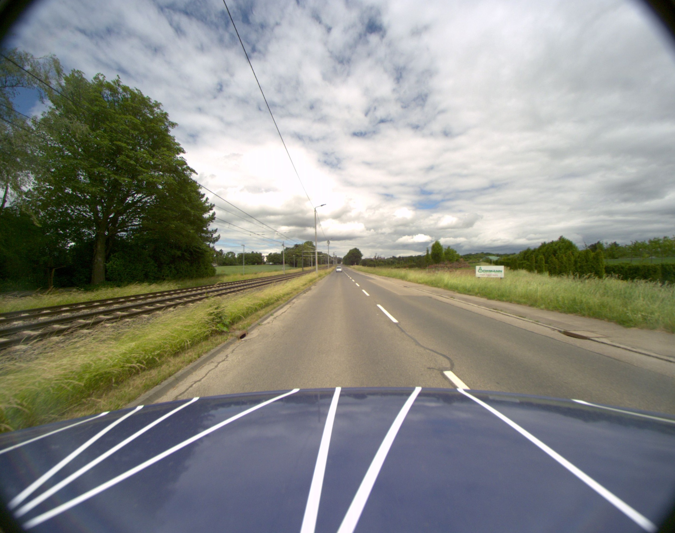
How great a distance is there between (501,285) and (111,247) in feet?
101

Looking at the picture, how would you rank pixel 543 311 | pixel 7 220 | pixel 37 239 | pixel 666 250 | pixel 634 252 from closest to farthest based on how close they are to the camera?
pixel 543 311 < pixel 7 220 < pixel 37 239 < pixel 666 250 < pixel 634 252

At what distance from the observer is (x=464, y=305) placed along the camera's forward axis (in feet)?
32.6

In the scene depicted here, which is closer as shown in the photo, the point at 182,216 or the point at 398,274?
the point at 182,216

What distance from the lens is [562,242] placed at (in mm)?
43221

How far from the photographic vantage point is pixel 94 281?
20457mm

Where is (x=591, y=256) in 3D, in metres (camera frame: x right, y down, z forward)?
(16.74, -0.85, 15.72)

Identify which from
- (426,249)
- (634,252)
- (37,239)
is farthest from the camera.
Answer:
(426,249)

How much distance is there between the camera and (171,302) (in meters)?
12.2

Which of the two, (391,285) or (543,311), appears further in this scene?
(391,285)

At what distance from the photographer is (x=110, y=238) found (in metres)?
22.0

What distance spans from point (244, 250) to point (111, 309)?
3200 cm

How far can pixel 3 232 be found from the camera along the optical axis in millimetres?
14722

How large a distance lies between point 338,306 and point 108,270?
23522mm

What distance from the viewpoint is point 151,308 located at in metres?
10.9

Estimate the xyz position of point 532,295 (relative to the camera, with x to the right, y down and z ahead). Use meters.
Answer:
(7.39, 0.99, 9.03)

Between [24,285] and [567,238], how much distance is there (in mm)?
69070

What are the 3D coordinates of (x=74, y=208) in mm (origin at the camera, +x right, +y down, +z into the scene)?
(-24465, -5651, 21952)

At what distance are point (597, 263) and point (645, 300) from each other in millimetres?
10378

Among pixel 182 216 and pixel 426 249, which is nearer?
pixel 182 216

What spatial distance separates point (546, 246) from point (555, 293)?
199 ft

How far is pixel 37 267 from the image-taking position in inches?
633

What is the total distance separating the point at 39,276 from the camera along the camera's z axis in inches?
690
